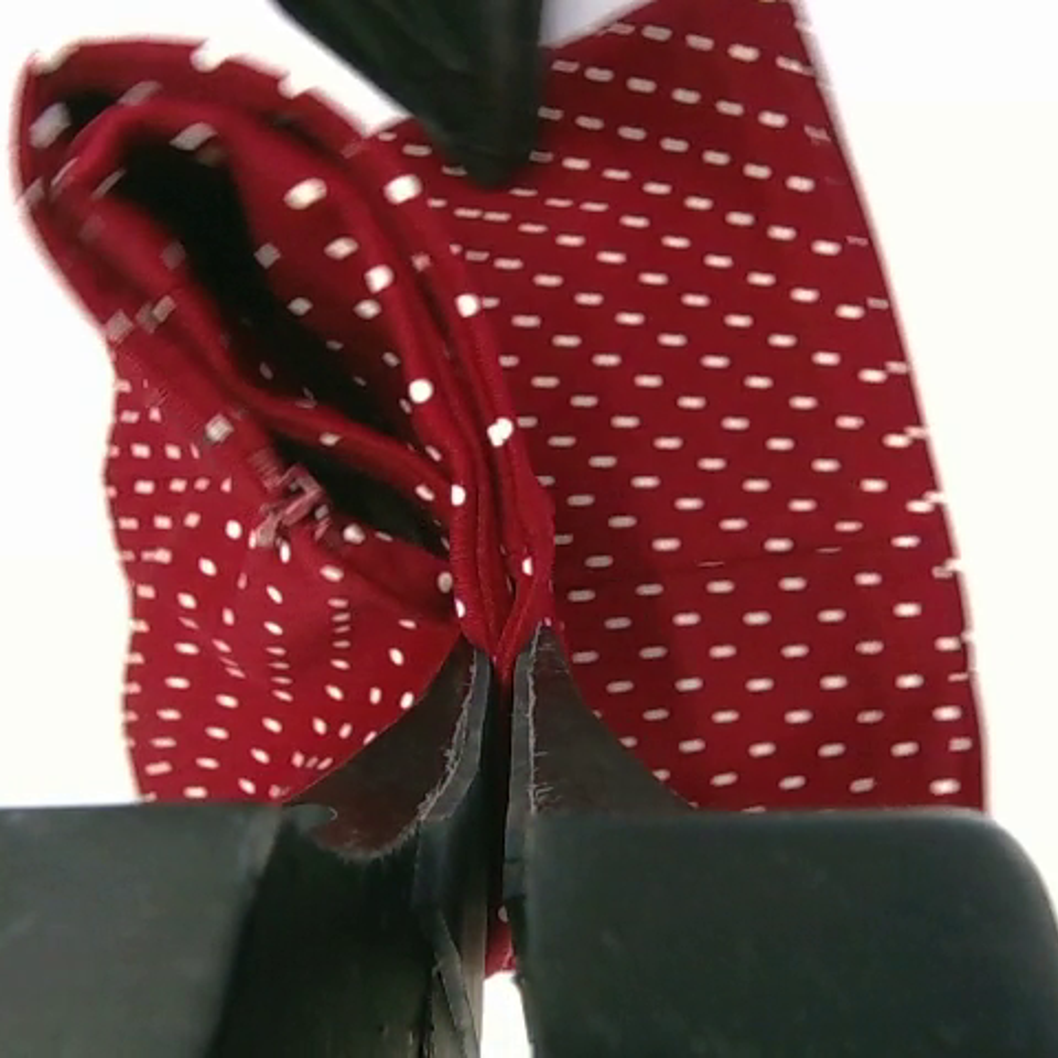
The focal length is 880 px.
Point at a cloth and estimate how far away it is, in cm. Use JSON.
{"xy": [613, 380], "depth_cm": 23.0}
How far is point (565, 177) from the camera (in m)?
0.237
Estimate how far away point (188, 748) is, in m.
0.248
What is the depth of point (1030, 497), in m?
0.201
